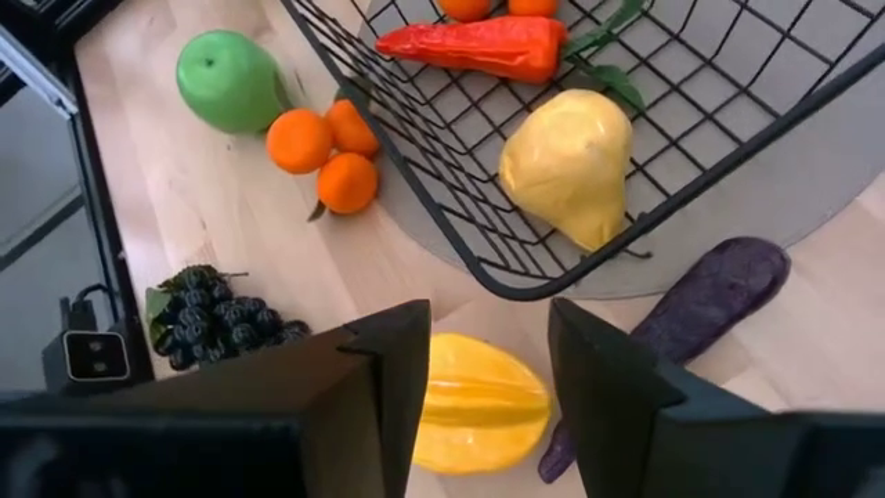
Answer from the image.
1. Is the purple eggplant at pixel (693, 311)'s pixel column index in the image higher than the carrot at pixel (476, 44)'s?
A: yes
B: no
A
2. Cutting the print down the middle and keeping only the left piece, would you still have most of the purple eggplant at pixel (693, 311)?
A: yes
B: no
B
